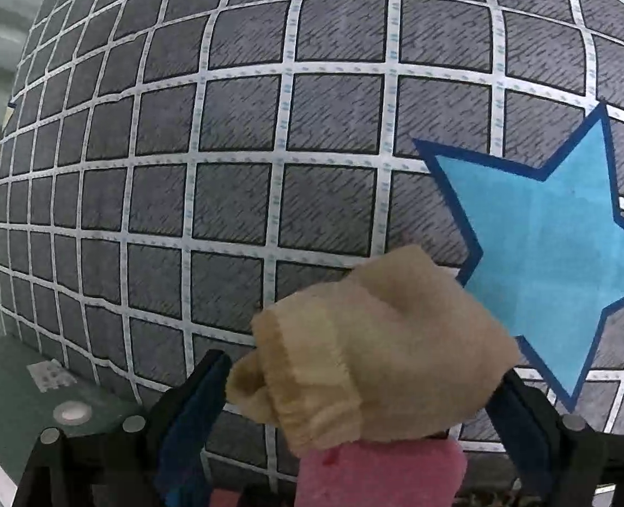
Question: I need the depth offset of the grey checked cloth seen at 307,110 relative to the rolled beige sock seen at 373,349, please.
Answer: roughly 4.4 centimetres

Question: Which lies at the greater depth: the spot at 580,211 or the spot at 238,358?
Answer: the spot at 238,358

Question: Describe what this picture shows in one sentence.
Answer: A gripper's dark fingers are on either side of a bundled beige sock and a pink item, above a dark grey cloth with a white grid pattern and a blue star.

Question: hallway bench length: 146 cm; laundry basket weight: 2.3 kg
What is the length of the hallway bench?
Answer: 146 cm

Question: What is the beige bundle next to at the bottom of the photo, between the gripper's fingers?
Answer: The beige bundle is next to a pink item.

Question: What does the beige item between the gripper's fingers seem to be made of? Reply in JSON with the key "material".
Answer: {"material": "knit fabric"}

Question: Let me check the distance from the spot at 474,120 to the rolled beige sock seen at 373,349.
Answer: roughly 9.2 centimetres

